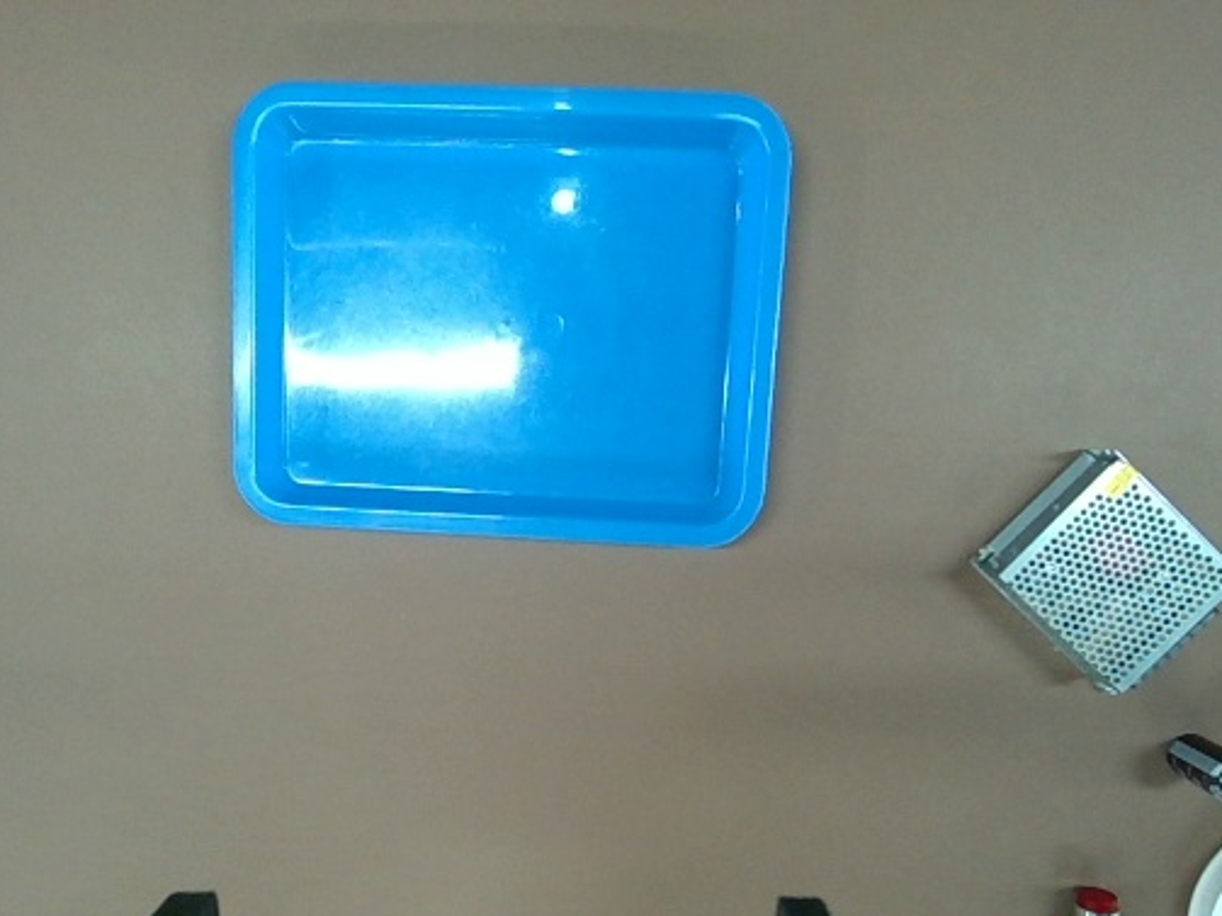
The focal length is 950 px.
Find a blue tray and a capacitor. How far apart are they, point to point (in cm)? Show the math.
Blue tray: at (508, 292), depth ≈ 59.1 cm
Capacitor: at (1198, 759), depth ≈ 58.0 cm
Offset in the image plane ≈ 51.9 cm
Depth offset = 59.1 - 58.0 = 1.1 cm
Distance = √(offset in the image plane² + depth offset²) = √(51.9² + 1.1²) = 51.9 cm
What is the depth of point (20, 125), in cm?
59.2
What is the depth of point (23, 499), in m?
0.633
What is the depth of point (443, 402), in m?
0.605
